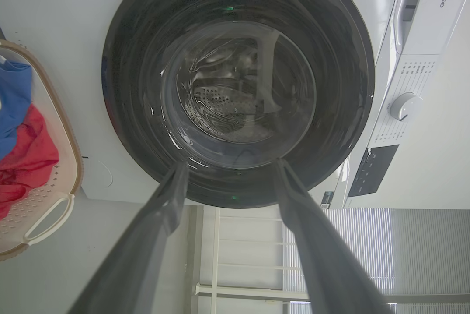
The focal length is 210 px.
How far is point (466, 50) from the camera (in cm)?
38.4
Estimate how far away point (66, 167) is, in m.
0.440
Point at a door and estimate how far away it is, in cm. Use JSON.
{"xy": [131, 110], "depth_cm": 41.1}
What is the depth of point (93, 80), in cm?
42.3
